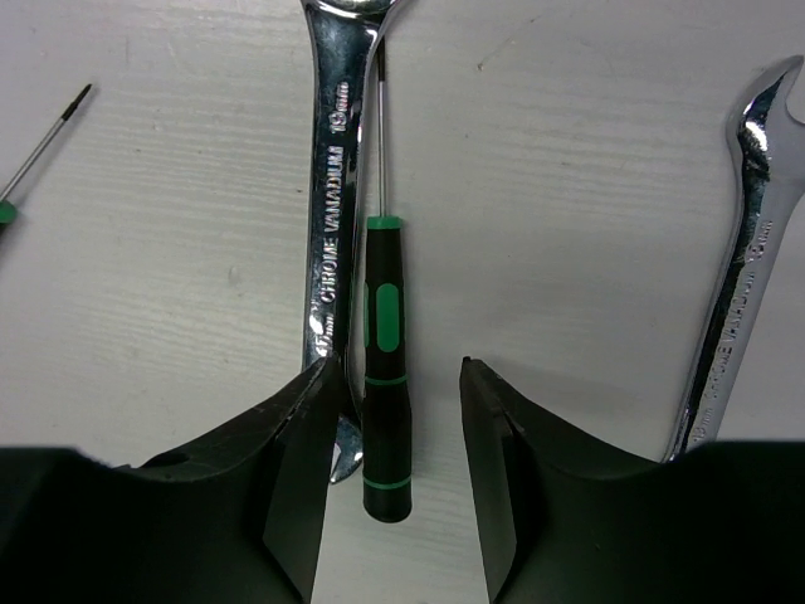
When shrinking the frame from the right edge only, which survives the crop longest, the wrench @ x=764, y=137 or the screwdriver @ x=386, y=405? the screwdriver
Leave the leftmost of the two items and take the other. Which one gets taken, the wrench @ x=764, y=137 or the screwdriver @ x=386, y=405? the wrench
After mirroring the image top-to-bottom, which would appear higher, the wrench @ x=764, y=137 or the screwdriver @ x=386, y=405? the screwdriver
